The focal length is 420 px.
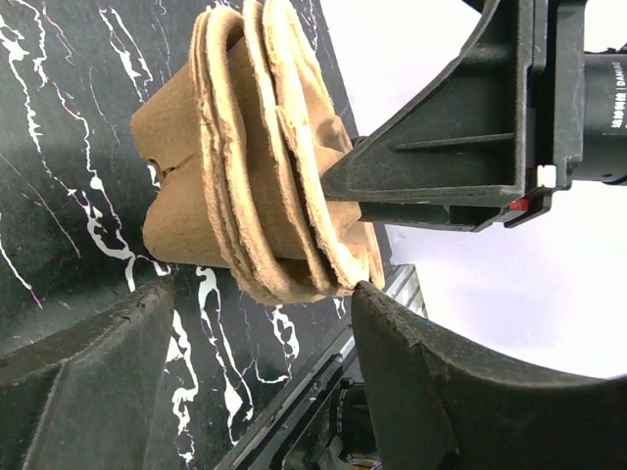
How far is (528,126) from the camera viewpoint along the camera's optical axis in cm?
18.6

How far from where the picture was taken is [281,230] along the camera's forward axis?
132 millimetres

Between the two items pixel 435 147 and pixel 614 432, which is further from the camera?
pixel 435 147

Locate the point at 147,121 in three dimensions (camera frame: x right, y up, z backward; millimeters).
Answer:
(-67, 46, -166)

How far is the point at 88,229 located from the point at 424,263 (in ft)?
1.637

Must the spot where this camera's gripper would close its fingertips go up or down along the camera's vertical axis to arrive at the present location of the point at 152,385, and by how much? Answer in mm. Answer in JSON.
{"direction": "down", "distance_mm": 26}

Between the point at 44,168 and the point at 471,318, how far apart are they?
1.871ft

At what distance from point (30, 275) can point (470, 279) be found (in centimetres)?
54.2

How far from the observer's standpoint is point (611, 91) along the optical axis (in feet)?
0.615

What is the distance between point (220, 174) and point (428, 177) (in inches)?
3.87

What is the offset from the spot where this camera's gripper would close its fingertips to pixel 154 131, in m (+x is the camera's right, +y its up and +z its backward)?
(-0.045, 0.061, -0.017)

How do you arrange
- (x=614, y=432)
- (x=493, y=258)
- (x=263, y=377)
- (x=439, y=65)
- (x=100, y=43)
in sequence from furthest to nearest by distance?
1. (x=493, y=258)
2. (x=439, y=65)
3. (x=263, y=377)
4. (x=100, y=43)
5. (x=614, y=432)

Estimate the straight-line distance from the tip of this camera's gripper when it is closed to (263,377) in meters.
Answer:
0.168

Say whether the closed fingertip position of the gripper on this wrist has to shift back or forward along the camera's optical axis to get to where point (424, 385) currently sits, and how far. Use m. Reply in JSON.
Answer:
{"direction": "back", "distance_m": 0.062}

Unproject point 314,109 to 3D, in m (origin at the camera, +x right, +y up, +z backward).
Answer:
(0.000, 0.057, -0.193)

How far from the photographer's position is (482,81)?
0.190m

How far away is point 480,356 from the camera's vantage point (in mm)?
84

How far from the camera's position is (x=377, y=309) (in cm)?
12.1

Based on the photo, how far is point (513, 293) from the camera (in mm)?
578

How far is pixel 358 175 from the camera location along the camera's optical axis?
19.3 centimetres

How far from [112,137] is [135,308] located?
147mm

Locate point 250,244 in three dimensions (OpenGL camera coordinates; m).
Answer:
(-0.020, -0.003, -0.131)

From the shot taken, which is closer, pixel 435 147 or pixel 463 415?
pixel 463 415

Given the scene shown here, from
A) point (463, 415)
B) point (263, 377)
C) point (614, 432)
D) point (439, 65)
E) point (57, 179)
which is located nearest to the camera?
point (614, 432)

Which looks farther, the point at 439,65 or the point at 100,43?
the point at 439,65

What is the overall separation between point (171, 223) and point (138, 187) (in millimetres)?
85

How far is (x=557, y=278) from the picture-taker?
55.1cm
